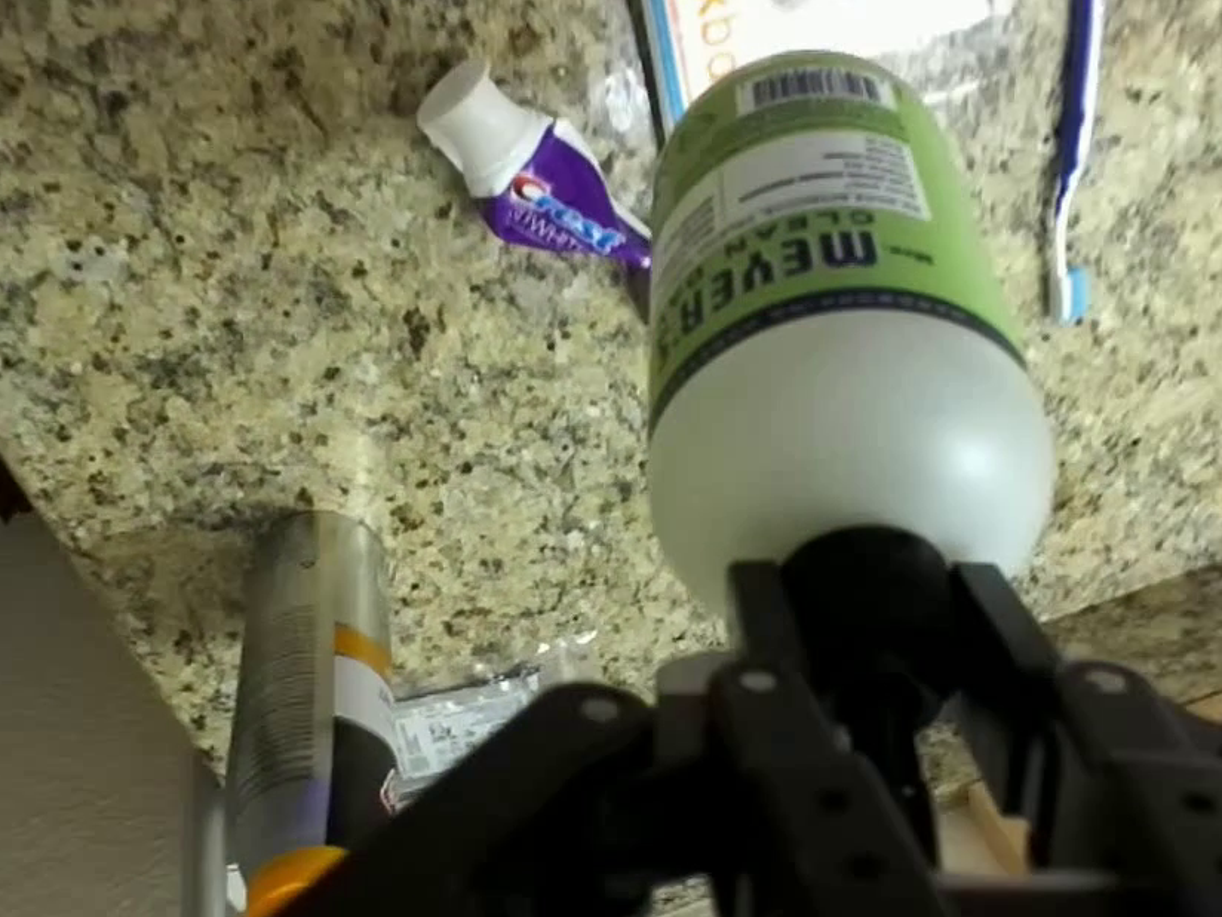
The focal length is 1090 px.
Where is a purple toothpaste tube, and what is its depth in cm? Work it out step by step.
Location: (567, 204)
Edge pixels: (453, 71), (588, 255)
Size in the image = √((588 − 453)² + (255 − 71)²) = 228 px
Physical size ≈ 7.3 cm
Depth = focal length × physical size / size in the image = 1090 × 7.3 / 228 = 34.9 cm
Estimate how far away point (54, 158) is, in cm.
35.1
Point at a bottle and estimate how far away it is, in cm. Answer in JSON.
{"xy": [834, 252], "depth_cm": 17.0}
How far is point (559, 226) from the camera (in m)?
0.368
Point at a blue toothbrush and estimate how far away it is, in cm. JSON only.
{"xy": [1072, 137], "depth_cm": 42.4}
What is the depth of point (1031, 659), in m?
0.137
